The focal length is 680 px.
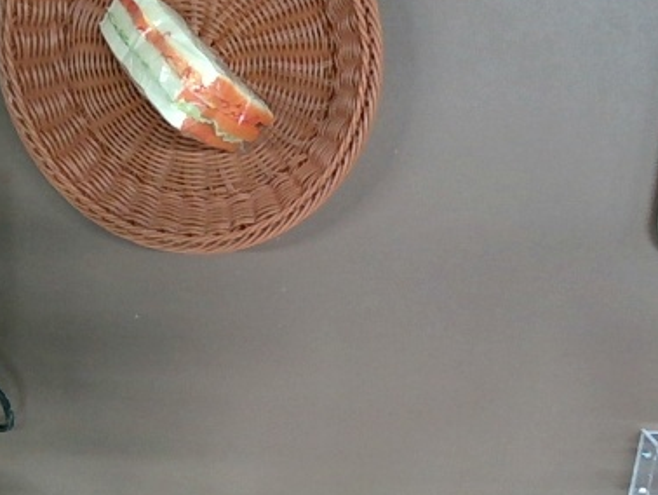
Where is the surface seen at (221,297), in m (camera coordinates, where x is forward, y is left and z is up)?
(0.624, 0.099, -0.047)

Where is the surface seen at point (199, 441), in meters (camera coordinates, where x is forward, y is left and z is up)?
(0.659, 0.130, -0.195)

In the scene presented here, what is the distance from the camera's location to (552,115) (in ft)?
1.913

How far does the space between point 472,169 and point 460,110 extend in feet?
0.167

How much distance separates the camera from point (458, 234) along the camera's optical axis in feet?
1.993

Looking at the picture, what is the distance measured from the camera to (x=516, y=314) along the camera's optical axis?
24.54 inches

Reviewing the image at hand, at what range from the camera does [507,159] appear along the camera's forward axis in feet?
1.943

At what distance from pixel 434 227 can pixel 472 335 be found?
11.0 cm

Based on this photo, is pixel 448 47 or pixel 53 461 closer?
pixel 448 47

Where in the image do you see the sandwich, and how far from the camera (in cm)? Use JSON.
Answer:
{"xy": [185, 63], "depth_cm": 47.8}

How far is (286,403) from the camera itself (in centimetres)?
64.8

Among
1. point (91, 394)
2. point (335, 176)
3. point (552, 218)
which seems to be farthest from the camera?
point (91, 394)

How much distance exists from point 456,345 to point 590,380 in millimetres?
135

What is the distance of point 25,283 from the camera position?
2.047ft

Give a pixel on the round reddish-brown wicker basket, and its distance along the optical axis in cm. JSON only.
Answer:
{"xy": [72, 168], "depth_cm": 55.8}

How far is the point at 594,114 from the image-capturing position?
0.582m

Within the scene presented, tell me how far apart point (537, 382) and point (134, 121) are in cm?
43.5

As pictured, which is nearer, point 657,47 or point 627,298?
point 657,47

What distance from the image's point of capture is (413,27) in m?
0.570
